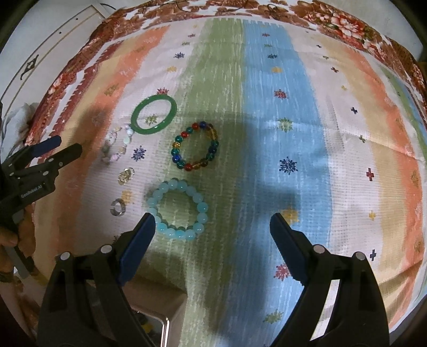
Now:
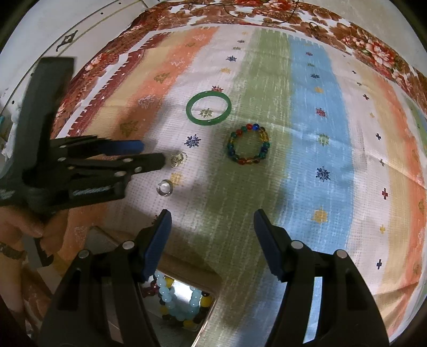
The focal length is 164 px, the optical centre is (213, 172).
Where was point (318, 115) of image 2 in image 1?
[277, 98]
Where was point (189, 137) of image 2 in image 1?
[135, 150]
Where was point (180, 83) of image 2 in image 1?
[127, 92]
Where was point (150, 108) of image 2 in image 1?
[102, 125]
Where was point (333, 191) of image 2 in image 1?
[304, 184]
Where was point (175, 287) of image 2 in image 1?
hidden
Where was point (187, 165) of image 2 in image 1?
[135, 181]
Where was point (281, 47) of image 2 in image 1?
[234, 33]
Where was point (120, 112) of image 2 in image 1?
[76, 134]
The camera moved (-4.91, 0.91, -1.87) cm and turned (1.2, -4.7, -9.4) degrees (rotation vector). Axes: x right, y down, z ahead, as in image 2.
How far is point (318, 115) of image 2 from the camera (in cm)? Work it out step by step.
Match in image 1: (277, 98)
Lens distortion: too large to triangulate
Estimated depth ≈ 22.4 cm
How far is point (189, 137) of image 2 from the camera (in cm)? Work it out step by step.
Match in image 1: (135, 150)
Lens distortion: too large to triangulate
Estimated depth ≈ 23.5 cm
